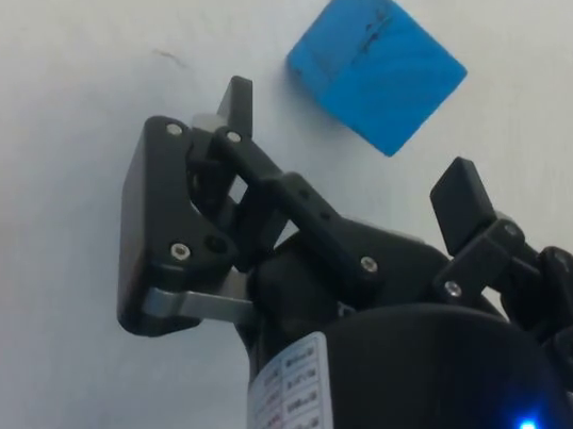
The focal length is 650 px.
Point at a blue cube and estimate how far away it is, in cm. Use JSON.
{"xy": [374, 64], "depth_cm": 25.9}
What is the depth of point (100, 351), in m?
0.38
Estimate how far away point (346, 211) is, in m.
0.36
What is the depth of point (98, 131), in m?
0.30
